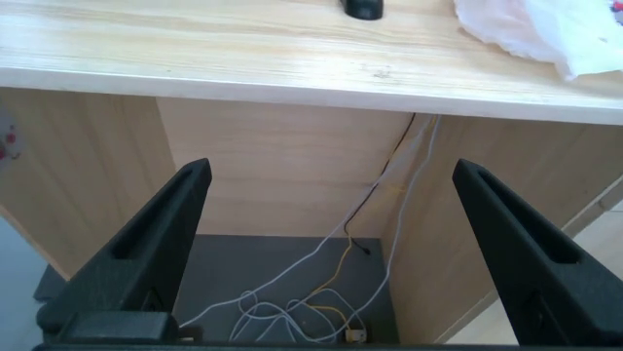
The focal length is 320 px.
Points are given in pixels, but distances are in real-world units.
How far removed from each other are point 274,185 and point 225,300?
16.42 inches

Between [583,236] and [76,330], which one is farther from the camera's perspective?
[583,236]

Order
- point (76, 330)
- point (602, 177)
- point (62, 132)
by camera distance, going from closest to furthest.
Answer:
point (76, 330) → point (602, 177) → point (62, 132)

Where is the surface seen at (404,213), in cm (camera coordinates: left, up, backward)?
(-30.9, -9.9, -102.8)

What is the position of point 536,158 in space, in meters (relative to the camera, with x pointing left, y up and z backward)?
(-0.373, 0.038, -0.520)

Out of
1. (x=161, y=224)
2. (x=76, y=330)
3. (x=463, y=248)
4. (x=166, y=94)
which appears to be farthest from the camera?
(x=463, y=248)

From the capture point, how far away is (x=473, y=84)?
321 millimetres

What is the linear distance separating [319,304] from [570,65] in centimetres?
96.3

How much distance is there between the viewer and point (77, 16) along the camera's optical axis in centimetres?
37.3

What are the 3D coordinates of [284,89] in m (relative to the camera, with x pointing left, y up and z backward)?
(0.022, 0.087, -0.305)

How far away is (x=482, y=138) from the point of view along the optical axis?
65.6 cm

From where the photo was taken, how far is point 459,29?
15.64 inches

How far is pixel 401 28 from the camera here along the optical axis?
385mm

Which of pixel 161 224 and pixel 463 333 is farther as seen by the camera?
pixel 463 333

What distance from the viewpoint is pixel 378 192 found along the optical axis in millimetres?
1070

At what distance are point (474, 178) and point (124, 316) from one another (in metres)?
0.117

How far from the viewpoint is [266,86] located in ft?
0.998

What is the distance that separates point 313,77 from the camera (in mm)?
312

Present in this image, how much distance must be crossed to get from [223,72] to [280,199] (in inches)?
31.46

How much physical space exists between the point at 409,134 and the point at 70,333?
0.908 m

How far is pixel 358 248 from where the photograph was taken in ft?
3.998

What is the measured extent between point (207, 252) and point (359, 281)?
1.814ft

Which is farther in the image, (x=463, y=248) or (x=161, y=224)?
(x=463, y=248)
